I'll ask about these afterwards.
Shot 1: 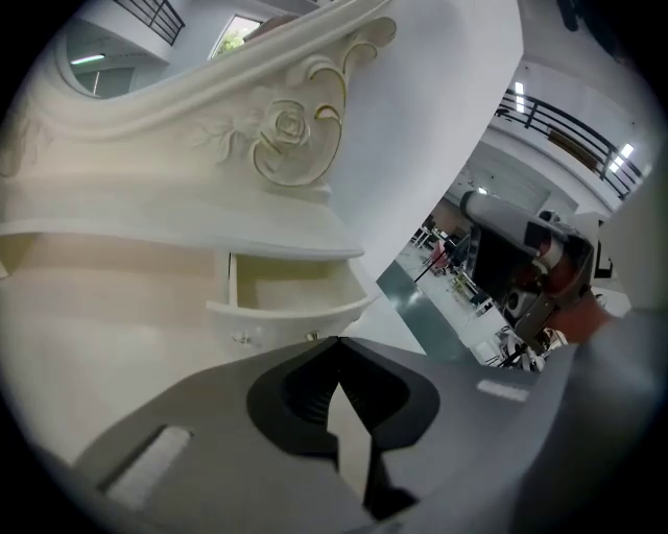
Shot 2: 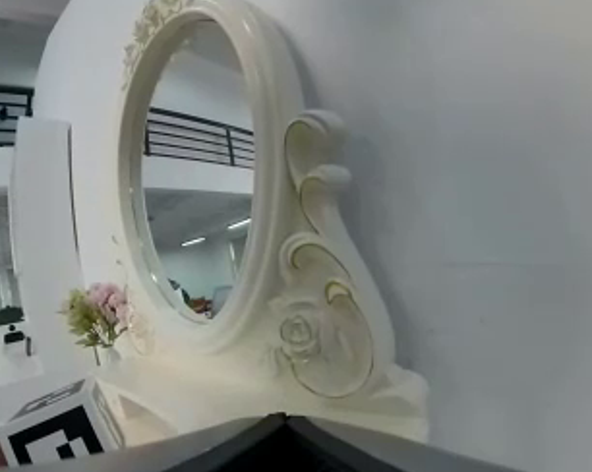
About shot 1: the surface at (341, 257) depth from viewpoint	7.5 in.
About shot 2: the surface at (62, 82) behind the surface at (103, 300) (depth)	25.6 in.
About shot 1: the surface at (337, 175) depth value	11.6 in.
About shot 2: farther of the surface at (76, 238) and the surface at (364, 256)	The surface at (76, 238).
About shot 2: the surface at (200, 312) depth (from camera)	21.0 in.
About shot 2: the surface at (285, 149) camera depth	12.3 in.
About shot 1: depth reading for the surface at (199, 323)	4.9 in.
